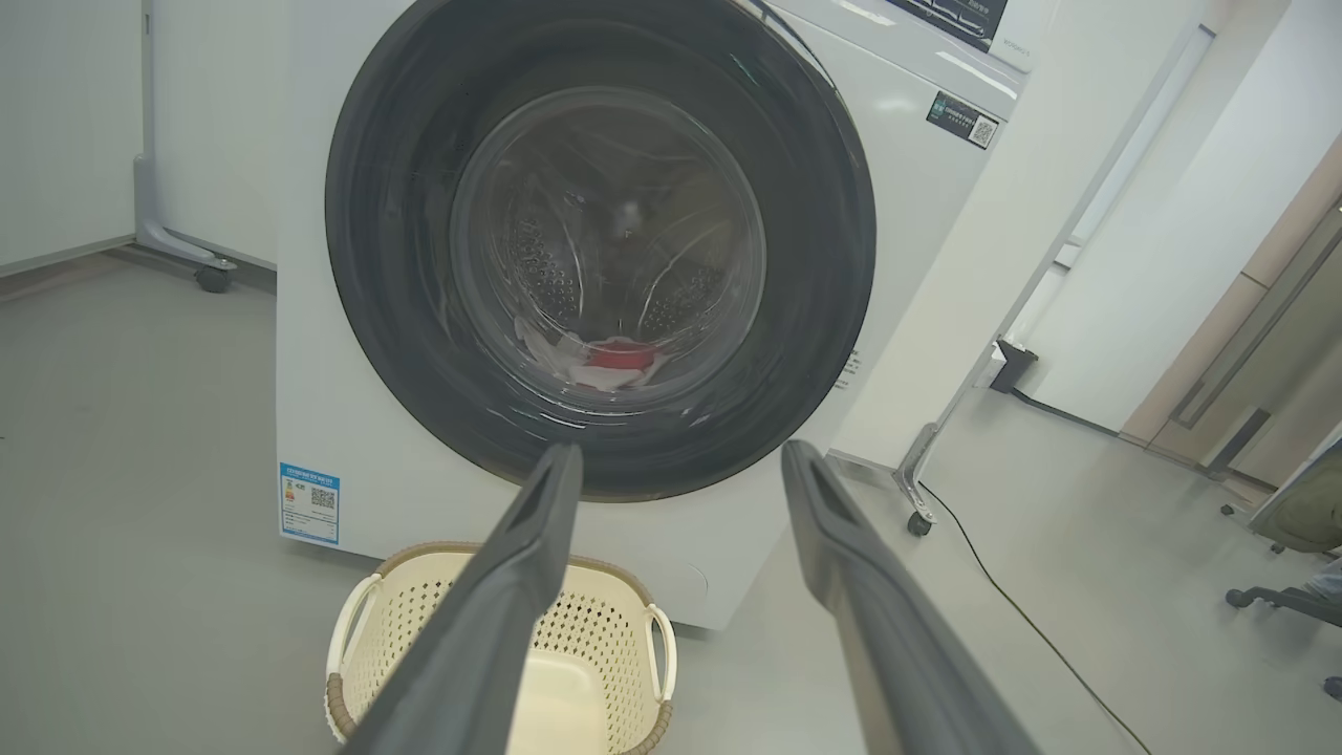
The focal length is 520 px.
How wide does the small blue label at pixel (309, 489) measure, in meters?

approx. 0.07 meters

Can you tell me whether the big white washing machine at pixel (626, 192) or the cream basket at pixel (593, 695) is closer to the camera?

the big white washing machine

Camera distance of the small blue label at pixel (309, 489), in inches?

approx. 22 inches

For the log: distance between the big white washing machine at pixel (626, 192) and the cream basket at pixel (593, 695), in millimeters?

approx. 549 millimeters

